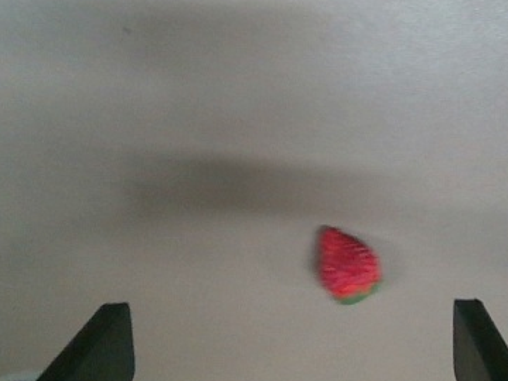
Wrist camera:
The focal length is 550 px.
The small red strawberry at (x=349, y=270): how wide in m? A rough figure will do. Number only.
=> 0.03
